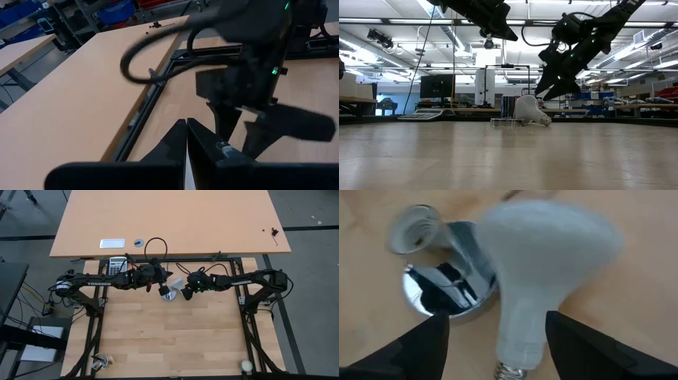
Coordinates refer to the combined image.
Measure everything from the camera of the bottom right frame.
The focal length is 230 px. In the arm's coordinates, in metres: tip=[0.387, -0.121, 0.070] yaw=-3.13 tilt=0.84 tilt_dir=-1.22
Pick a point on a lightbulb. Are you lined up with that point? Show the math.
Lightbulb: at (544, 256)
Spot straight below the gripper: (516, 332)
Error right in the picture ≈ 0.023 m
Error up in the picture ≈ 0.036 m
Picture right, in the arm's axes = (cos(yaw), sin(yaw)) = (cos(-3.13), sin(-3.13)) = (-1.000, -0.012)
Picture up, in the arm's axes = (-sin(yaw), cos(yaw)) = (0.012, -1.000)
Move = error right * picture right + error up * picture up = 0.023 * (-1.000, -0.012) + 0.036 * (0.012, -1.000) = (-0.023, -0.036) m
New position = tip + move = (0.387, -0.121) + (-0.023, -0.036) = (0.364, -0.157) m
Distance to move = sqrt((-0.023)^2 + (-0.036)^2) = 0.043 m
Lined up (within 0.02 m)? 0.043 >= 0.02, so no
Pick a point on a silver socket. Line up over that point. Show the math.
Silver socket: at (449, 288)
Spot straight below the gripper: (516, 332)
Error right in the picture ≈ -0.056 m
Error up in the picture ≈ 0.044 m
Picture right, in the arm's axes = (cos(yaw), sin(yaw)) = (cos(-3.13), sin(-3.13)) = (-1.000, -0.012)
Picture up, in the arm's axes = (-sin(yaw), cos(yaw)) = (0.012, -1.000)
Move = error right * picture right + error up * picture up = -0.056 * (-1.000, -0.012) + 0.044 * (0.012, -1.000) = (0.057, -0.043) m
New position = tip + move = (0.387, -0.121) + (0.057, -0.043) = (0.444, -0.164) m
Distance to move = sqrt(0.057^2 + (-0.043)^2) = 0.071 m
Already lined up (within 0.02 m)? 0.071 >= 0.02, so no
